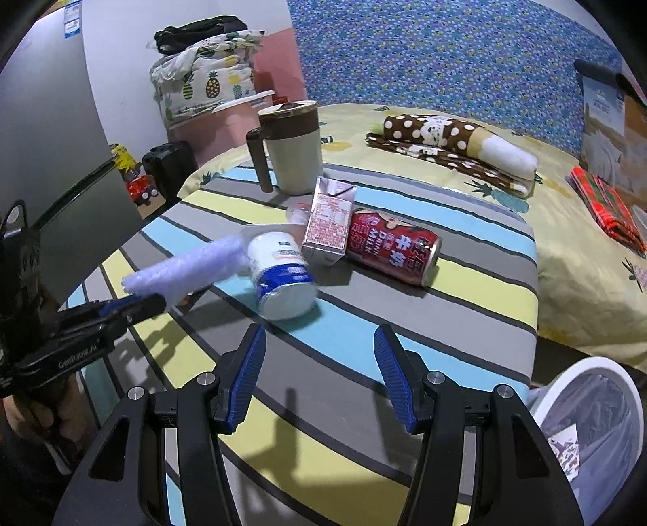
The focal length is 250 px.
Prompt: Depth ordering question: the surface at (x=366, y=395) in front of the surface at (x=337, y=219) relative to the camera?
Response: Yep

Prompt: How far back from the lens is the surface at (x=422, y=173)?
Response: 531 mm

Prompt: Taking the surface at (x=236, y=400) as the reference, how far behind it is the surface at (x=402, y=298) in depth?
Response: 138 mm

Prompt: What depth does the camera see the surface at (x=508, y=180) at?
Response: 446 mm

